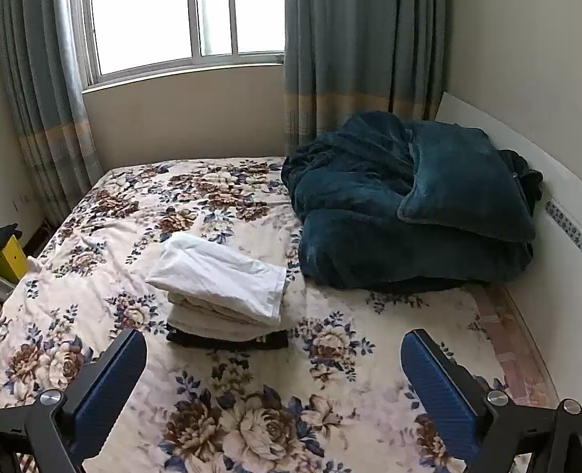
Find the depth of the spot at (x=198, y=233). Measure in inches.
47 inches
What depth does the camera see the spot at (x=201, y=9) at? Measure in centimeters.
148 centimeters
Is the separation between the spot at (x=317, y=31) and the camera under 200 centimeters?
yes
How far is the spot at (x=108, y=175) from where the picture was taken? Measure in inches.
66 inches
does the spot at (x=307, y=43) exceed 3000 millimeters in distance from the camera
no
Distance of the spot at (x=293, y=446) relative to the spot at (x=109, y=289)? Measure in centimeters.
79 centimeters
